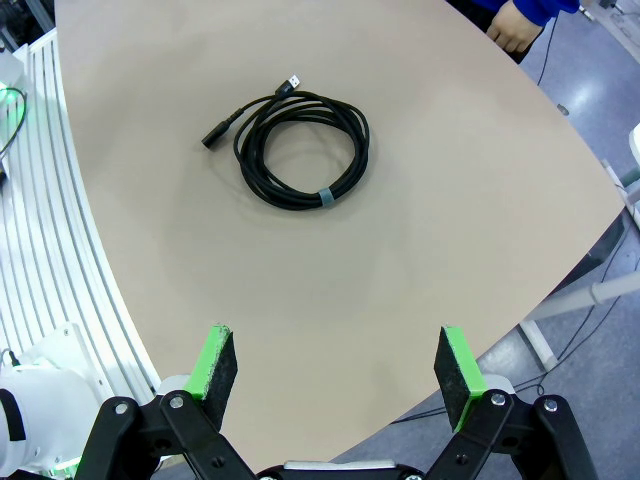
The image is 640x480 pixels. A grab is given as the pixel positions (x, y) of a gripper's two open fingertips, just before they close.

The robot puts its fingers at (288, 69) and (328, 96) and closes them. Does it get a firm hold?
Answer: No

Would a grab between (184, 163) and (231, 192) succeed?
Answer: No

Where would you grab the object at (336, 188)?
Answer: [[218, 152], [282, 148]]

